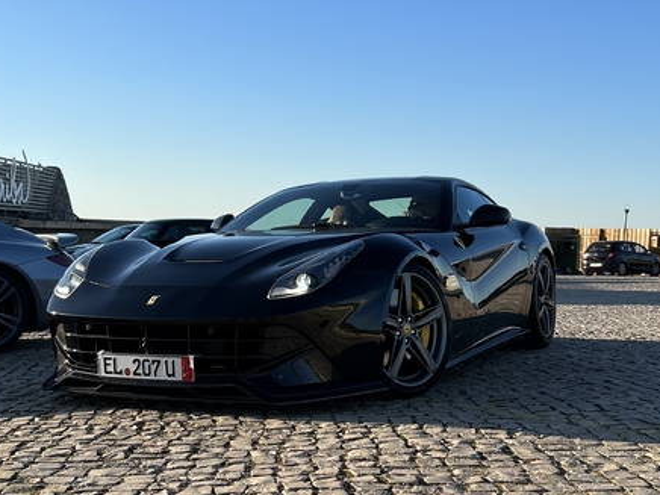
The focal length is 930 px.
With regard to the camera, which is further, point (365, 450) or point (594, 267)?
point (594, 267)

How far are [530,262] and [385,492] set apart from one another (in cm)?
412

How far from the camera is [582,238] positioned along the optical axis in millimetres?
45478

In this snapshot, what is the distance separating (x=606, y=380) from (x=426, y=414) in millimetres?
1708

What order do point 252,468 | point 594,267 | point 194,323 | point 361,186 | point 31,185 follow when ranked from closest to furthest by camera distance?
point 252,468 → point 194,323 → point 361,186 → point 31,185 → point 594,267

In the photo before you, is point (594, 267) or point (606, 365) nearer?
point (606, 365)

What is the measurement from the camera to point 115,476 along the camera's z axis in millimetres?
3262

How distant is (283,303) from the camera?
4262 millimetres

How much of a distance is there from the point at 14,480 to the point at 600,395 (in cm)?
317

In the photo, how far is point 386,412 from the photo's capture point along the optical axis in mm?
4433

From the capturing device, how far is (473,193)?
6621 millimetres

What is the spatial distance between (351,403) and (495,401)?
0.76m

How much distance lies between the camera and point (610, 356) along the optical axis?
22.6 feet

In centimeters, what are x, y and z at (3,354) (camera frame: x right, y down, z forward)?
(-242, 80, 679)

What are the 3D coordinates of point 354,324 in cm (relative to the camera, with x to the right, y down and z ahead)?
(12, 37, 440)

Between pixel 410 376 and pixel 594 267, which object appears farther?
pixel 594 267

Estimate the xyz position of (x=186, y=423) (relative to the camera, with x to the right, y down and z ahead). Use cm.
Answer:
(-65, 80, 420)

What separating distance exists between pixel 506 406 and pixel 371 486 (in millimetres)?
1706

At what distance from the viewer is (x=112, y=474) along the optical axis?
328cm

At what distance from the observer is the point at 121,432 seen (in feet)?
13.2

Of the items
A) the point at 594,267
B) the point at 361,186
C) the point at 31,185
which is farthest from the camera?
the point at 594,267

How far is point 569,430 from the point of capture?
13.4ft

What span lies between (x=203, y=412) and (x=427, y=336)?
4.38ft
